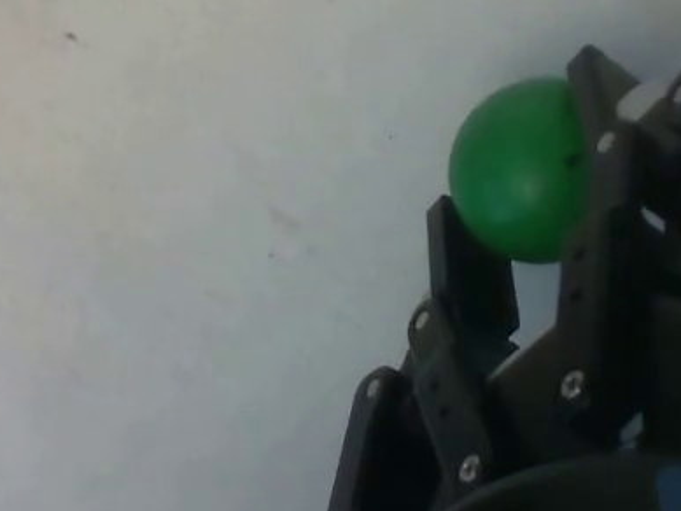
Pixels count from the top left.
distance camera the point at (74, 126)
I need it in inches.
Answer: 13.8
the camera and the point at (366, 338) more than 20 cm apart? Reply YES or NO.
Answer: YES
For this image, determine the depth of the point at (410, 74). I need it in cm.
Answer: 31.4
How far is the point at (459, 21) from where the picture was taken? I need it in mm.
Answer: 300
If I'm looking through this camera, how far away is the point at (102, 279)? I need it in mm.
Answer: 394
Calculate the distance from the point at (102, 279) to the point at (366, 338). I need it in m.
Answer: 0.098
